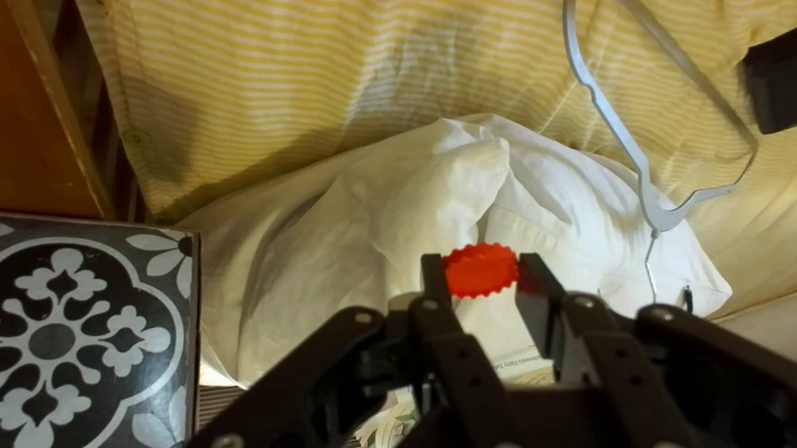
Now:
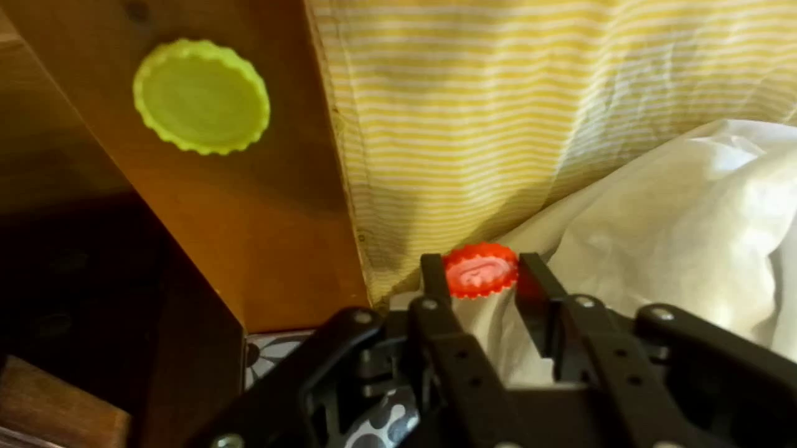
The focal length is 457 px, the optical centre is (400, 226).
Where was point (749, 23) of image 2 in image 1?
[517, 35]
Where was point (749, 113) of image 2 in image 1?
[516, 115]
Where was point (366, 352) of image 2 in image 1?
on the gripper
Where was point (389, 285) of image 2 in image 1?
[171, 198]
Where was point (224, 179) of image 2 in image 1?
out of view
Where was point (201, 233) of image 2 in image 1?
out of view
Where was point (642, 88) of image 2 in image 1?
[429, 65]
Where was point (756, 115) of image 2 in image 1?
[522, 119]
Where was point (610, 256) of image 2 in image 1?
[363, 206]
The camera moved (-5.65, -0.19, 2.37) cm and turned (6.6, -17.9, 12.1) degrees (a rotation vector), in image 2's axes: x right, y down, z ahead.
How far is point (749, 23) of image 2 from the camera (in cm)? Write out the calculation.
Match in image 1: (517, 35)
Lens distortion: small
Without the rotation = (517, 35) rotated by (-6.6, 17.9, -12.1) degrees = (634, 38)
Parallax in x = 634 - 749 = -115 px
Pixels from centre = 634 - 400 = 234 px
Depth = (focal length * move right - pixels from centre * move ahead) / parallax = (457 * (-5.65) - 234 * 2.37) / (-115) = (-2582.05 - 554.58) / (-115) = -3136.63 / (-115) = 27.3 cm
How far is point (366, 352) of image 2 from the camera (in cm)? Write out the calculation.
Match in image 1: it moves with the camera, so can't triangulate
Depth by eye: about 11.1 cm
